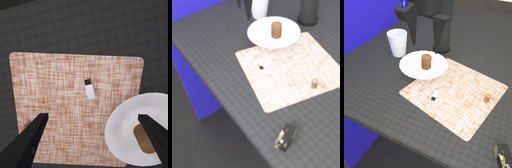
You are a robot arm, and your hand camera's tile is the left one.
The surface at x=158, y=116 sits 359 mm from the camera.
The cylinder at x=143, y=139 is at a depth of 319 mm.
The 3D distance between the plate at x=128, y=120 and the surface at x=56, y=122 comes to 187 mm.
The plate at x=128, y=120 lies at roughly 365 mm from the camera.
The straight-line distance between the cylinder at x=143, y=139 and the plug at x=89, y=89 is 164 mm.
